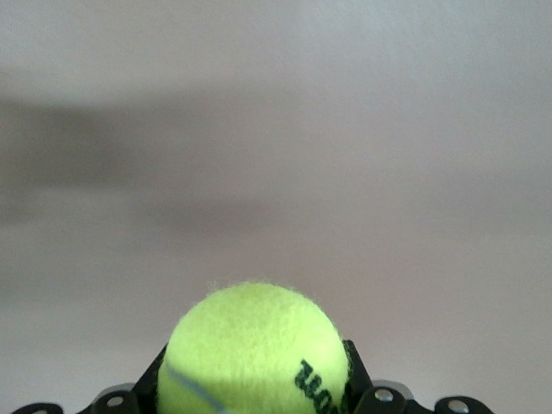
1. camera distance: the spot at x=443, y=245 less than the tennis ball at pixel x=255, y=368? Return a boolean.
False
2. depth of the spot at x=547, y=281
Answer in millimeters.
About 429 mm.
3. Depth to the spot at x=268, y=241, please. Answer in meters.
About 0.414 m.
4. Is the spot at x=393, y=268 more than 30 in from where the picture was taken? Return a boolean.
False
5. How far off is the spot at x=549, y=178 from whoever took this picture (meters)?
About 0.386 m.
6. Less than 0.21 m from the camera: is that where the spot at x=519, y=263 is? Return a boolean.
False
